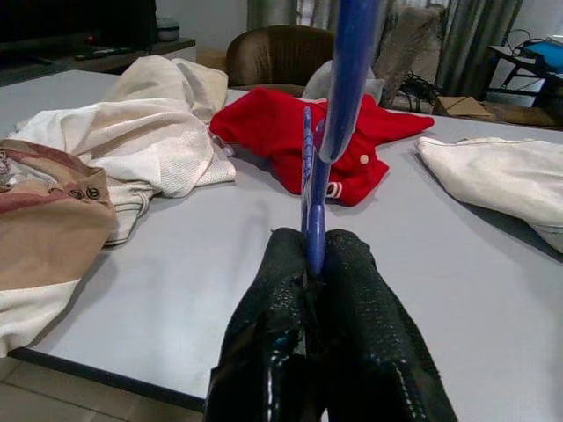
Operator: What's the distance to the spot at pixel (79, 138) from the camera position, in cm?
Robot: About 34.3 centimetres.
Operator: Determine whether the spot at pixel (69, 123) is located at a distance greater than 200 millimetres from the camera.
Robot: Yep.
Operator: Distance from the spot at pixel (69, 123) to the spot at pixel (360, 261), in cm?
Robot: About 34.9 centimetres.
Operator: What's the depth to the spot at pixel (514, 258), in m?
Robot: Depth: 0.336 metres.
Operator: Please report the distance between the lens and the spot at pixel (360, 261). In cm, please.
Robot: I'd estimate 7.7 centimetres.
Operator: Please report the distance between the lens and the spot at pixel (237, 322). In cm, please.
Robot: I'd say 6.5 centimetres.
